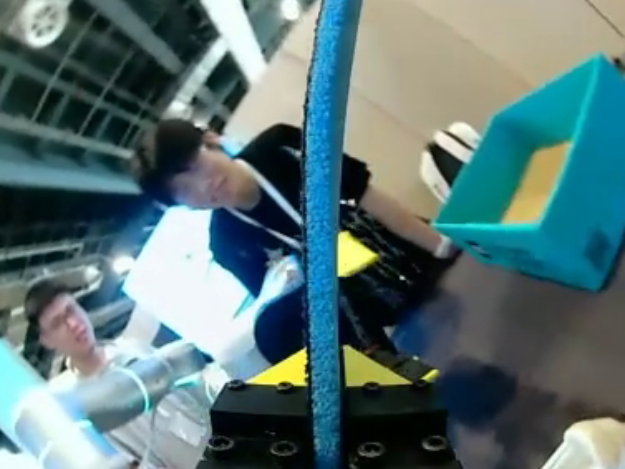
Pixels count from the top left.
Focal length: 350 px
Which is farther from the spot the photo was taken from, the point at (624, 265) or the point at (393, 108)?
Of the point at (624, 265) and the point at (393, 108), the one sitting further away is the point at (393, 108).

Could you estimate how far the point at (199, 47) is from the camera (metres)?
Seen from the camera, the point at (199, 47) lies at a depth of 4.99 meters.

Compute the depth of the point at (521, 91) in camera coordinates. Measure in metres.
The picture puts the point at (521, 91) at a depth of 1.92 meters.

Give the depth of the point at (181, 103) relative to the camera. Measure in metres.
The estimated depth of the point at (181, 103) from the camera is 5.21 meters.

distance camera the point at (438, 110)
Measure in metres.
The scene depth at the point at (438, 110) is 1.95 meters.

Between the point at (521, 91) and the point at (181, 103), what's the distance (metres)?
A string stretched from the point at (521, 91) to the point at (181, 103) would measure 5.01 meters.

